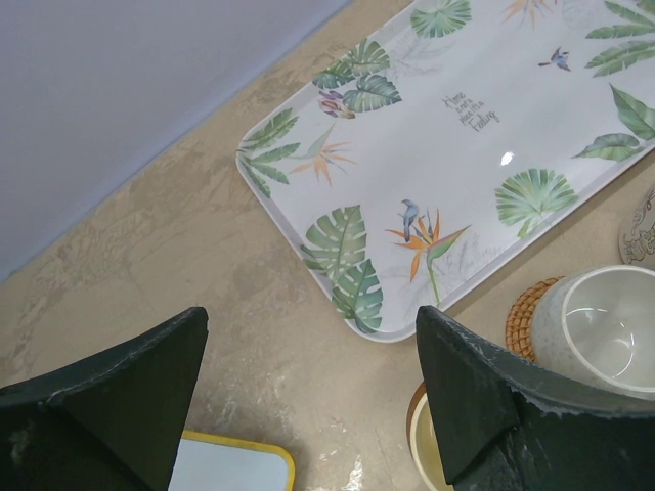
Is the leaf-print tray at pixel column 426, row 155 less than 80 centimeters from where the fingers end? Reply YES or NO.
YES
